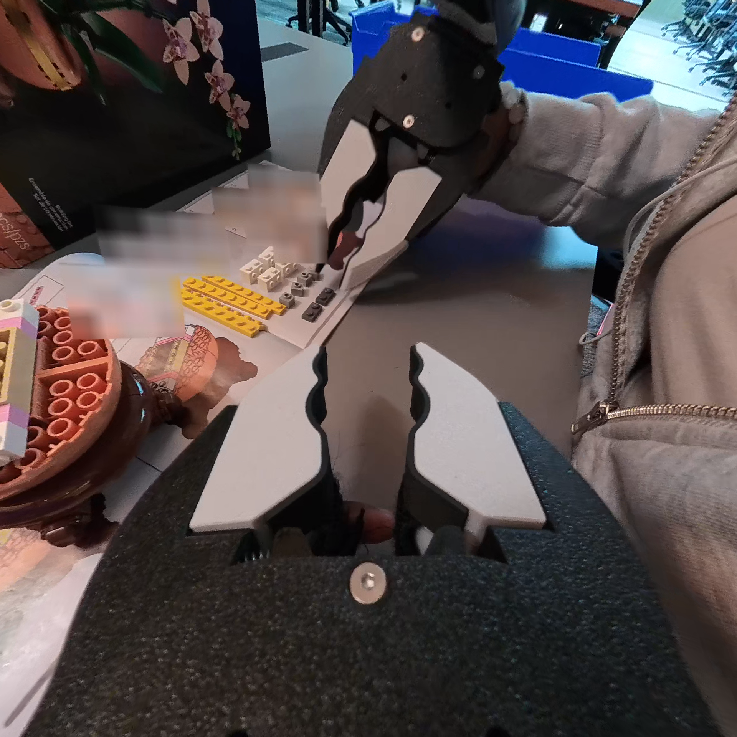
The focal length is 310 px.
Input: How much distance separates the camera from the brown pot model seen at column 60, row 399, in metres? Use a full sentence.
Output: The photo places the brown pot model seen at column 60, row 399 at a depth of 0.109 meters.
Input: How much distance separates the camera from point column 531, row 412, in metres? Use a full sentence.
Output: The photo places point column 531, row 412 at a depth of 0.200 meters.
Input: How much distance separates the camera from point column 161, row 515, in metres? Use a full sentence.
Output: The photo places point column 161, row 515 at a depth of 0.064 meters.
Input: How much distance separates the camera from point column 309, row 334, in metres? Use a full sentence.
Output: The photo places point column 309, row 334 at a depth of 0.208 meters.
